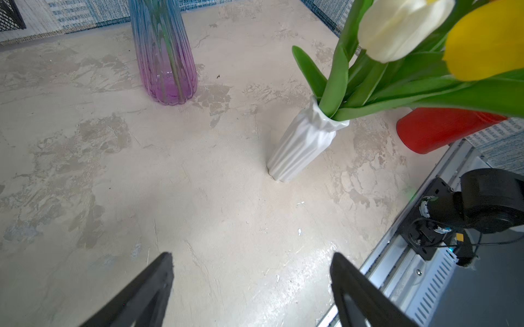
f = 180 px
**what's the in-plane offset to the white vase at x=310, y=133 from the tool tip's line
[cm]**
7.1 cm to the right; 1.0 cm up

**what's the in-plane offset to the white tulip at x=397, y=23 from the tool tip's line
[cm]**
7.7 cm to the right; 10.4 cm up

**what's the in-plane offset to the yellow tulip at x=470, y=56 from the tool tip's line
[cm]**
11.3 cm to the right; 8.9 cm up

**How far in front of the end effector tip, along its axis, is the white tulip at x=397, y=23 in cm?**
5.5 cm

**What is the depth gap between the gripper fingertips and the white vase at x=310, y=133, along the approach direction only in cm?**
15.7 cm

